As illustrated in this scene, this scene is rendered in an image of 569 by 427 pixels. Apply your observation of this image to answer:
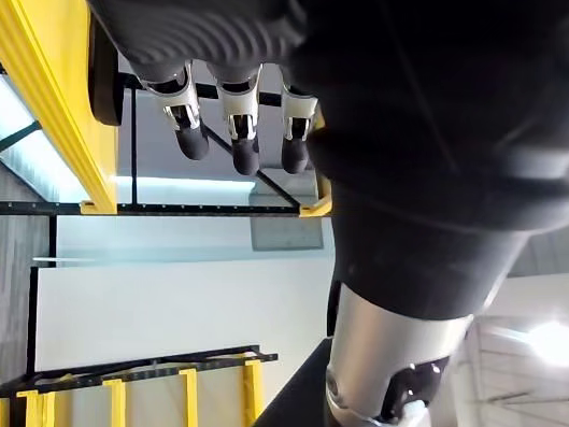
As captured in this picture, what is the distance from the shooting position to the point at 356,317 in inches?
3.21

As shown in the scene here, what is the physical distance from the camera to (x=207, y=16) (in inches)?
2.67

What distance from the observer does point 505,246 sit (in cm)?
6.0

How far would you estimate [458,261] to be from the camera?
0.204 feet

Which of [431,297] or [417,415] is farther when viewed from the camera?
[417,415]

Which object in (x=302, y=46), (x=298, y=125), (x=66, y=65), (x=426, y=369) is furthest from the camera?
(x=66, y=65)

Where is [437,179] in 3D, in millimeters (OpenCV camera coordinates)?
(26, -6, 54)

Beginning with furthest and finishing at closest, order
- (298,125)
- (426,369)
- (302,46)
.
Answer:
(298,125) → (426,369) → (302,46)

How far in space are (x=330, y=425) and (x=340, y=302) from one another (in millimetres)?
48

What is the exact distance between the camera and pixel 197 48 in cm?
8.0

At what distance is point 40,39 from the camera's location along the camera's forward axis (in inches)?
16.31

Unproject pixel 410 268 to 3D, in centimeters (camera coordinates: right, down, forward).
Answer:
(2.6, 1.1, 6.6)

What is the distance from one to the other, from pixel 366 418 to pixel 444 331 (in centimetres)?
3.8

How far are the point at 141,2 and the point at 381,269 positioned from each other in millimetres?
73

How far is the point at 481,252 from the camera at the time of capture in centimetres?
6.0

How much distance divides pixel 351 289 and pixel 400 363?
0.84 inches

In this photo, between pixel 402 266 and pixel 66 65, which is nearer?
pixel 402 266

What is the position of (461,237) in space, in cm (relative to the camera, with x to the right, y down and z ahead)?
(3.3, 0.4, 5.9)

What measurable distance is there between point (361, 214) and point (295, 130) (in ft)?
0.338

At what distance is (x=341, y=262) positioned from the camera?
3.11 inches

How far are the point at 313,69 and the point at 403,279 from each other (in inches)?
1.80

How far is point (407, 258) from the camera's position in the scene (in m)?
0.066

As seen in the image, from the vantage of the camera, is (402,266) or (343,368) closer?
(402,266)
